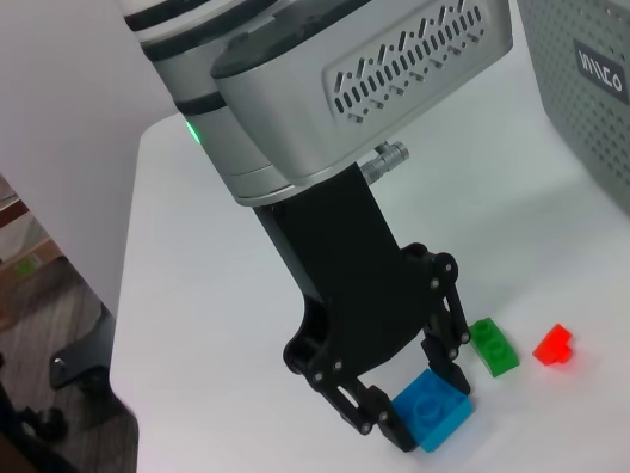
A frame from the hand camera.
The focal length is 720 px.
- the studded blue block near (432, 412) distance to camera: 35.7 centimetres
- true width of the red block near (555, 345): 1.5 centimetres
- viewer distance to the red block near (555, 345): 36.2 centimetres
